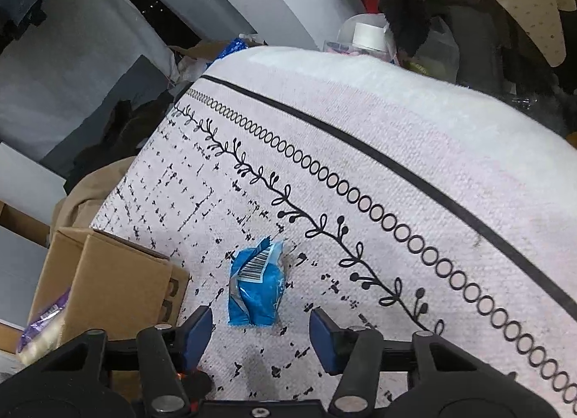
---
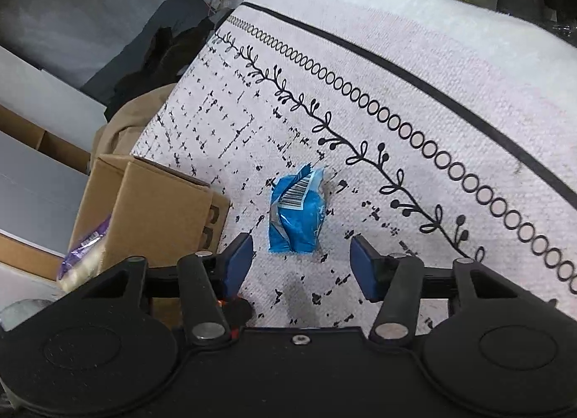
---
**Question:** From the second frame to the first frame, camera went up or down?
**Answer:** up

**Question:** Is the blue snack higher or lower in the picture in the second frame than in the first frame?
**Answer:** higher

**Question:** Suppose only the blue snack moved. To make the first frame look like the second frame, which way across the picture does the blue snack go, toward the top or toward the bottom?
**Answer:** toward the top

